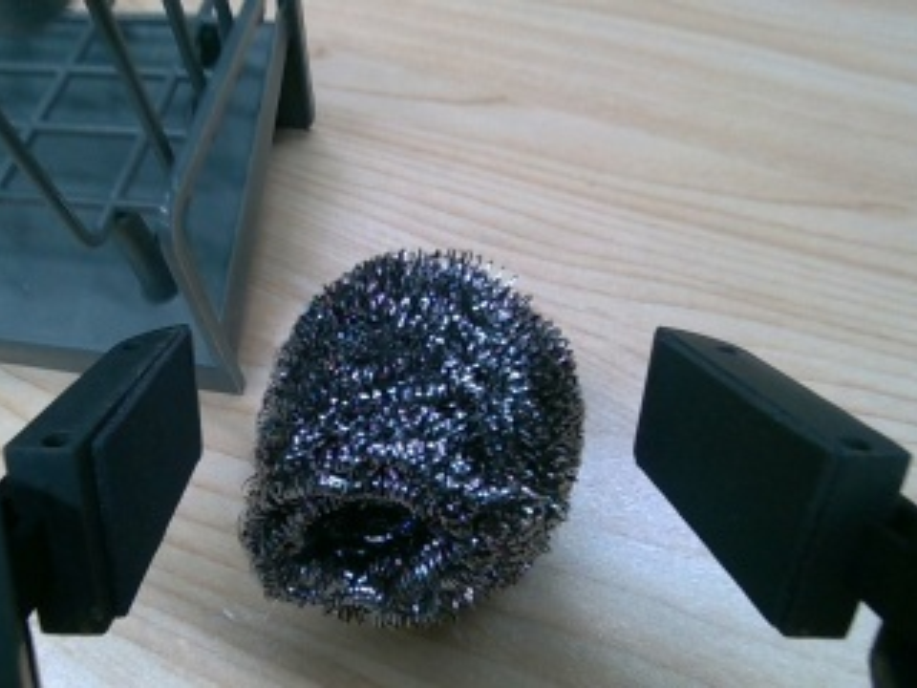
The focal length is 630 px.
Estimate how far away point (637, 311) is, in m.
0.158
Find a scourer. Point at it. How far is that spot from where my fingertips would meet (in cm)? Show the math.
Where the fingertips would meet: at (417, 380), depth ≈ 11.2 cm
Scourer: at (422, 437), depth ≈ 8.8 cm
Ahead = object depth - fingertip depth = 8.8 - 11.2 = -2.4 cm
Right of the fingertips ≈ -0.1 cm
Down from the fingertips ≈ 0.7 cm
Total distance = sqrt(ahead^2 + right^2 + down^2) = sqrt((-2.4)^2 + (-0.1)^2 + 0.7^2) = 2.5 cm
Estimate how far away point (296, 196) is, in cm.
18.2
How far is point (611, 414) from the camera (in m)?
0.145
